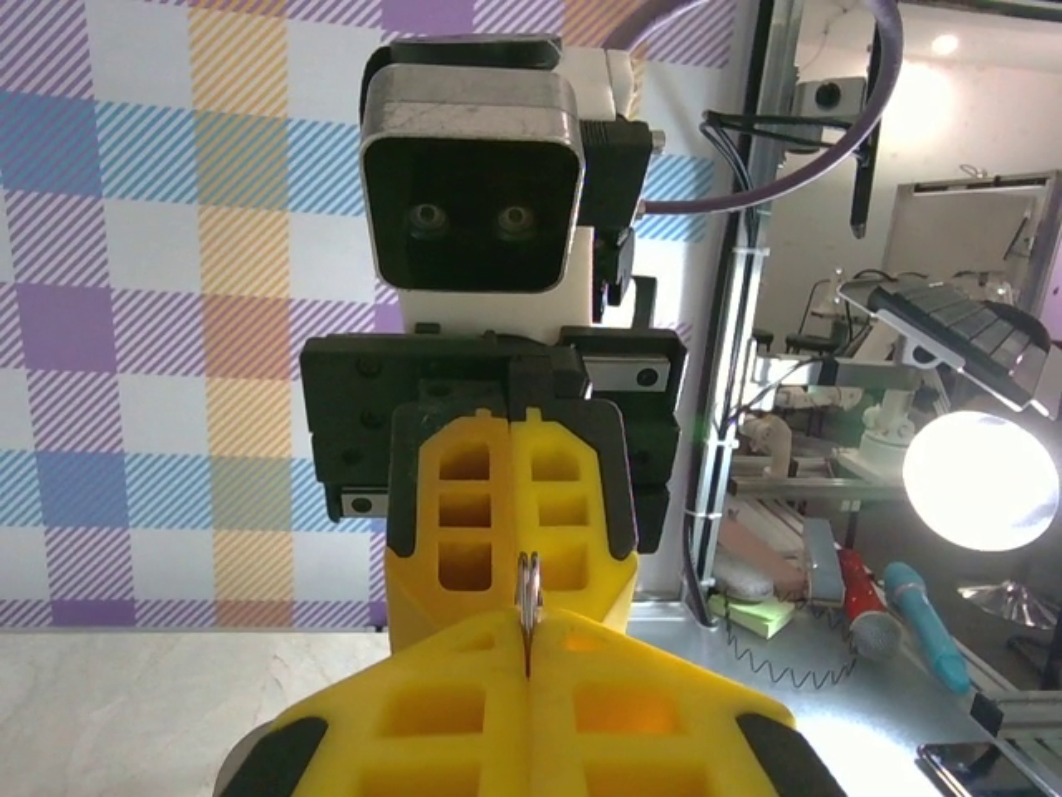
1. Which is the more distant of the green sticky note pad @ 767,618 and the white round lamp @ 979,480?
The green sticky note pad is farther.
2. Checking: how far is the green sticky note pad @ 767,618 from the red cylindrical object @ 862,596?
That's roughly 13.3 centimetres.
